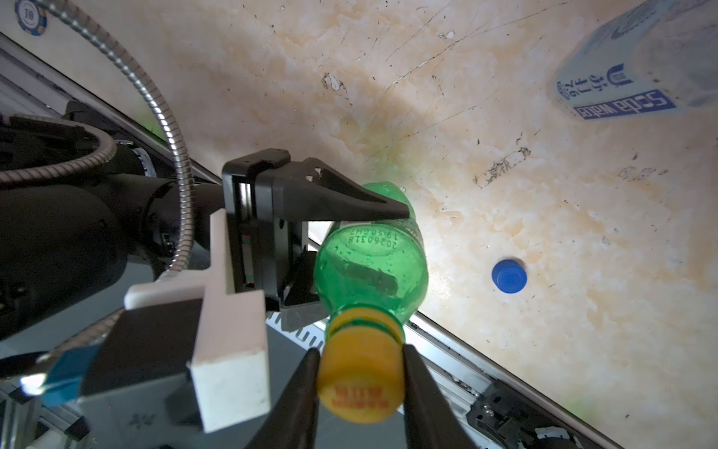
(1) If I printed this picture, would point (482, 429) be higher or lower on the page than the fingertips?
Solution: lower
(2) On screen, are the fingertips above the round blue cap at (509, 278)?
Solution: no
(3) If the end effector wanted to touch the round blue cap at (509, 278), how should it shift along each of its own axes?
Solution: 0.158 m to the right, 0.084 m down and 0.155 m forward
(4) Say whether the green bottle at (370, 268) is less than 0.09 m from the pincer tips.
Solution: yes
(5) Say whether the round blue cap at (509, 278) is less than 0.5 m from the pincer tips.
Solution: yes
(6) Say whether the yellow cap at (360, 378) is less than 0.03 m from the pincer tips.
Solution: yes
